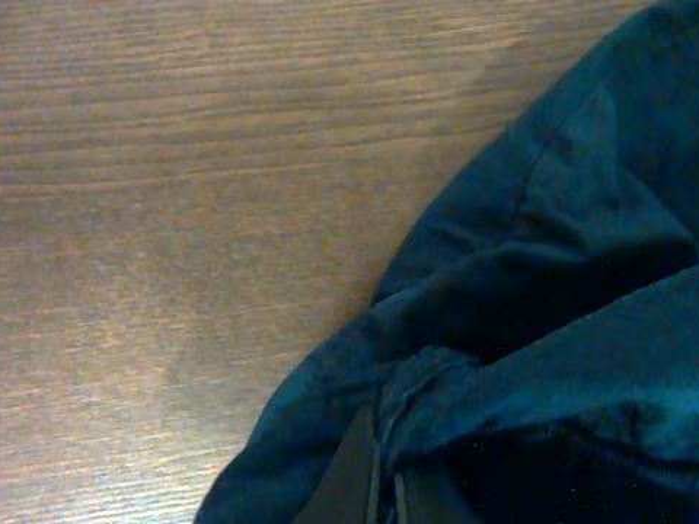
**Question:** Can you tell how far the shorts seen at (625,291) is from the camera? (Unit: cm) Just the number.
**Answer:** 17.5

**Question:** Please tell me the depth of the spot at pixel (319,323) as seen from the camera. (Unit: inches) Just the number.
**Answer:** 7.3

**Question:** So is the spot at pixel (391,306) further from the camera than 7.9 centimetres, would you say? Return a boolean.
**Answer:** True

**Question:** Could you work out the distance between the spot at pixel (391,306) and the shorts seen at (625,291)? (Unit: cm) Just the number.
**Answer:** 9.2

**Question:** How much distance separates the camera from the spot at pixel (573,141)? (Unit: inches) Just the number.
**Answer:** 7.0

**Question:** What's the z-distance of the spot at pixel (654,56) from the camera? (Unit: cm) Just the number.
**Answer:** 18.0

